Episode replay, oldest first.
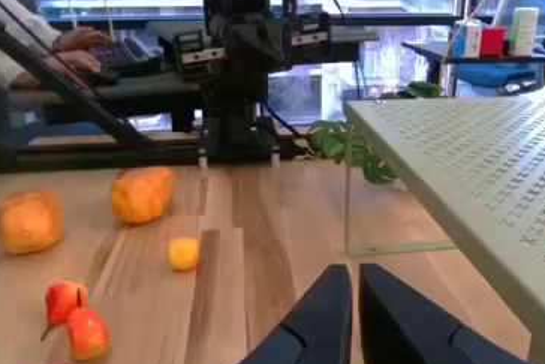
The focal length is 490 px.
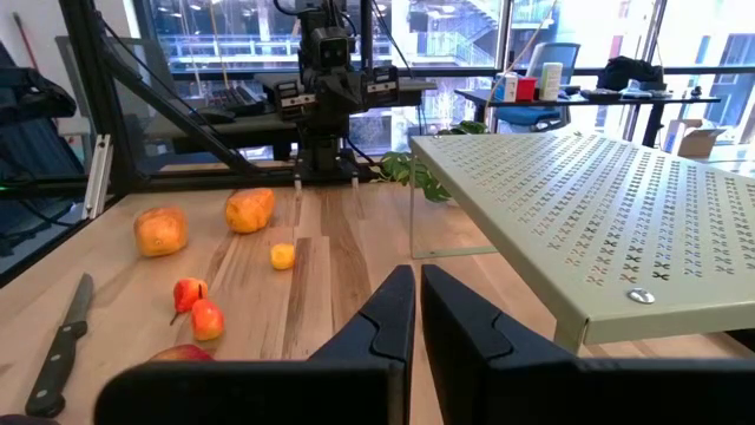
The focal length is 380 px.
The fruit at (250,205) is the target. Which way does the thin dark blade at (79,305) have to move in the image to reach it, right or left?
right

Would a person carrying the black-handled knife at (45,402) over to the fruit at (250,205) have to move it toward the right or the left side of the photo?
right

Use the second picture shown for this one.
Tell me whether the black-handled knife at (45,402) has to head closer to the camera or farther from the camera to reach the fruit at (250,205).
farther

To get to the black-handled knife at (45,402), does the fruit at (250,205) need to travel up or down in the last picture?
down

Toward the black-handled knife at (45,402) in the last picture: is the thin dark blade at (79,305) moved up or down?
down

